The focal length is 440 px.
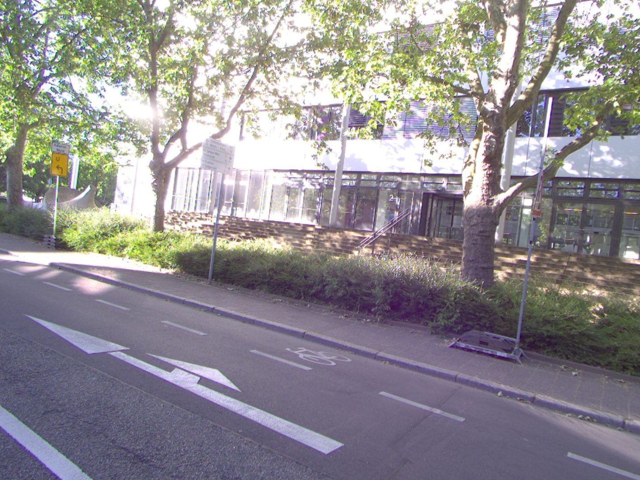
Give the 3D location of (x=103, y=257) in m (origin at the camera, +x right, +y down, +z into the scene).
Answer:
(-6.90, 0.54, 14.49)

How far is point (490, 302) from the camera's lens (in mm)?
7782

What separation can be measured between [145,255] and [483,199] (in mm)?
9634

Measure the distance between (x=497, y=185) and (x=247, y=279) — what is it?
6182 millimetres

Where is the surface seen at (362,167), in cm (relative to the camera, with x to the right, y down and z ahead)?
(236, -384, 2417)

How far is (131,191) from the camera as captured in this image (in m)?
36.4

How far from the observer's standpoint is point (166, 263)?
12876 mm

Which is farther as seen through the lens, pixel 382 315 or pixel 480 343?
pixel 382 315

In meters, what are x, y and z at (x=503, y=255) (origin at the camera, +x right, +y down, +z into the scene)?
(6.46, 0.52, 15.24)

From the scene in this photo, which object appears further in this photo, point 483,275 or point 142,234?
point 142,234

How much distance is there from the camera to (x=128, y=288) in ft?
33.8

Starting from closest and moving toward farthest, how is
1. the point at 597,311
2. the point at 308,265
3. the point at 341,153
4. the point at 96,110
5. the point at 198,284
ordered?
the point at 597,311
the point at 308,265
the point at 198,284
the point at 341,153
the point at 96,110

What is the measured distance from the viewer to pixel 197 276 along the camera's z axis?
12217 millimetres

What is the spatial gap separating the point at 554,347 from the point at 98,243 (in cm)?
1365

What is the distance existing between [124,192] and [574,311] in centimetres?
3595

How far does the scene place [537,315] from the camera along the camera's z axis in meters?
7.54

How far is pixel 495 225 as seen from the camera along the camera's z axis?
8.43 metres

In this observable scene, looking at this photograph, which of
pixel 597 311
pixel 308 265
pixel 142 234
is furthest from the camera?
pixel 142 234

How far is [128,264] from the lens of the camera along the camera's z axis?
43.8ft

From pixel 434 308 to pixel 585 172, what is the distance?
544 inches

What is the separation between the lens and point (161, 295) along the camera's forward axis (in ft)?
31.8

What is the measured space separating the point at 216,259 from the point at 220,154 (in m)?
2.74

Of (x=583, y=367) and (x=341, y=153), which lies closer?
(x=583, y=367)
